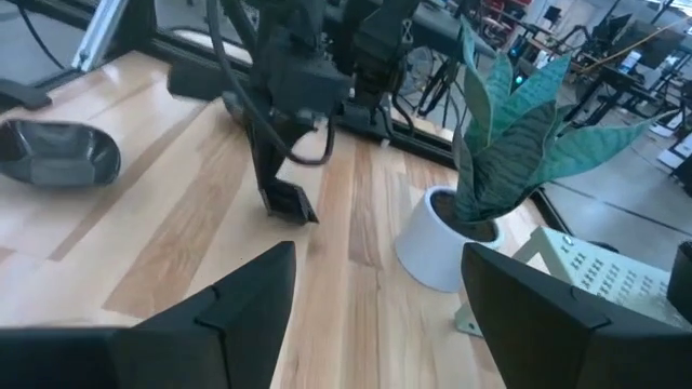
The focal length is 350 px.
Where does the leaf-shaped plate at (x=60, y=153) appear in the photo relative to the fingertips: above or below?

above

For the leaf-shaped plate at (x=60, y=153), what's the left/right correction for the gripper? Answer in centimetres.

left: 26.7 cm

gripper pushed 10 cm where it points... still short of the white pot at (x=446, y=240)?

yes

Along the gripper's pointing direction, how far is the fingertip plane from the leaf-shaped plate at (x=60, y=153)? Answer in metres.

~0.208 m

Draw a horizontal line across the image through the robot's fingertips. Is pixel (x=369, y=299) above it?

no

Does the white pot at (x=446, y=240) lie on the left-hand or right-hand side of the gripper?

right

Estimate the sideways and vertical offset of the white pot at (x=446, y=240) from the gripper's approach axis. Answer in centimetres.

right: 8.6 cm, then down: 10.3 cm

